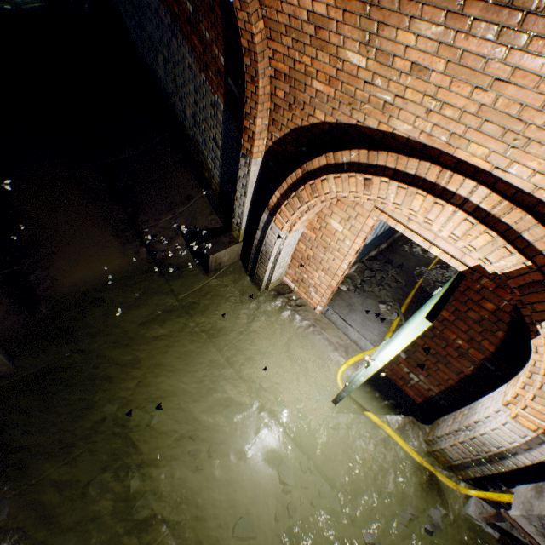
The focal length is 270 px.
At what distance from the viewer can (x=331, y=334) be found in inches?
179

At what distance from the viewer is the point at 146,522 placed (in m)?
2.84

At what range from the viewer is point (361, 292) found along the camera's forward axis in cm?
541

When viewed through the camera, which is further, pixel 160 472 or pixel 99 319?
pixel 99 319

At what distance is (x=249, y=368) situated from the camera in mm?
4203

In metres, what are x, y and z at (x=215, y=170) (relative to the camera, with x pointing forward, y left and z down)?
(4.98, 1.05, -1.86)

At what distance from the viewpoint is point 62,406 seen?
3.35 m

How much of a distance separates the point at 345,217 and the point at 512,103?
2024 mm

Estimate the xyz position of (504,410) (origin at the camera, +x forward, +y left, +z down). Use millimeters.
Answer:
(2764, -2353, 1403)

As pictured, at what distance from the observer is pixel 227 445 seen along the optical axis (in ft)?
11.7

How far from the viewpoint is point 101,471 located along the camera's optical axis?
303 cm

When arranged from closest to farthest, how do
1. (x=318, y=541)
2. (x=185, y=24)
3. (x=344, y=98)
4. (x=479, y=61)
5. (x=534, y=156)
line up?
1. (x=479, y=61)
2. (x=534, y=156)
3. (x=344, y=98)
4. (x=318, y=541)
5. (x=185, y=24)

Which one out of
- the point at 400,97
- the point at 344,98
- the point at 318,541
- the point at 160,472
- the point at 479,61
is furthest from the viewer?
the point at 160,472

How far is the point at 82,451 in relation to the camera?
10.2ft

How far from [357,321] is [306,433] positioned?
80.4 inches

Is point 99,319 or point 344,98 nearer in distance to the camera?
point 344,98

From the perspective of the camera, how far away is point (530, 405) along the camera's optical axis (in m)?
2.48

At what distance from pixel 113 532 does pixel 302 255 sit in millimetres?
3968

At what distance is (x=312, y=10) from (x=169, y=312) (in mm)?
4304

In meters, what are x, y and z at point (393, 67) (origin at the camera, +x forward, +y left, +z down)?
(2.08, -0.93, -1.56)

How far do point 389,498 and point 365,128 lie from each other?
170 inches

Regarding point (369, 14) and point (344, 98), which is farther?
point (344, 98)

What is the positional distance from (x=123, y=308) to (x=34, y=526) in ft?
8.45
